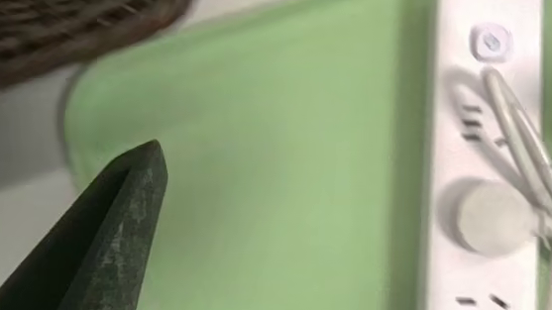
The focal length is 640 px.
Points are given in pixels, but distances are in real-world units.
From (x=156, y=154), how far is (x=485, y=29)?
20.8cm

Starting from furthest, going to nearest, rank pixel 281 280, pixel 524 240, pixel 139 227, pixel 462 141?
1. pixel 281 280
2. pixel 462 141
3. pixel 524 240
4. pixel 139 227

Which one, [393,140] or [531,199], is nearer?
[531,199]

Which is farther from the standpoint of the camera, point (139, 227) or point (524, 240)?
point (524, 240)

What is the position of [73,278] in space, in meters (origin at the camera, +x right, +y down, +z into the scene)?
(-0.027, 0.017, 0.088)

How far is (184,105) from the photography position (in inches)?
12.55

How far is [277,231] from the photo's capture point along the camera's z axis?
0.306 m

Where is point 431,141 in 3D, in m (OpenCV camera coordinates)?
(0.070, -0.006, 0.283)

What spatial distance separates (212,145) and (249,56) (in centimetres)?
4.7

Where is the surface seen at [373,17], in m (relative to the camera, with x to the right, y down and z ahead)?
(0.049, -0.069, 0.320)

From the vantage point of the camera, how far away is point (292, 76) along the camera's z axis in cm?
31.8

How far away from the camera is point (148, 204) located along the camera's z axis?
116mm

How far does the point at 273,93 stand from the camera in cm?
31.7

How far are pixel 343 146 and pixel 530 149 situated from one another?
0.290 feet

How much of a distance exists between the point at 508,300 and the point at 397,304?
54mm

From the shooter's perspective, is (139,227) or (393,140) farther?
(393,140)

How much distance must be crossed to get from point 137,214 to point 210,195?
201mm

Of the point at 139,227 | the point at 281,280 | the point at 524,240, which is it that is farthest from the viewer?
the point at 281,280

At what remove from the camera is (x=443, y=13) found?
0.944 feet

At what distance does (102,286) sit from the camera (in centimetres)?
9.2

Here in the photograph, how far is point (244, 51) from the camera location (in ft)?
1.054

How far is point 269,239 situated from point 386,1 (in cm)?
13.2

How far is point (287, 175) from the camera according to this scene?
31.0 cm
